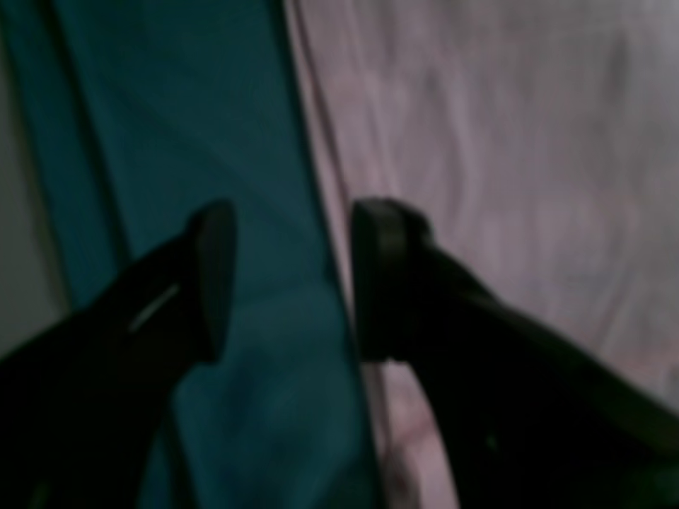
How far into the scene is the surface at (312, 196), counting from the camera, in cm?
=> 19.0 centimetres.
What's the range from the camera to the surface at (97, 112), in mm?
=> 167 millimetres.
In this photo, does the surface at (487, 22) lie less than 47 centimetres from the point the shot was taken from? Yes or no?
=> Yes.
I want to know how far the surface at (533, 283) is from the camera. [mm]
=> 216 millimetres.
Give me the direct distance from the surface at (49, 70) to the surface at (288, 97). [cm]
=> 10.9 centimetres.
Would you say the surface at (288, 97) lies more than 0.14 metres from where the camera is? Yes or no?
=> Yes.
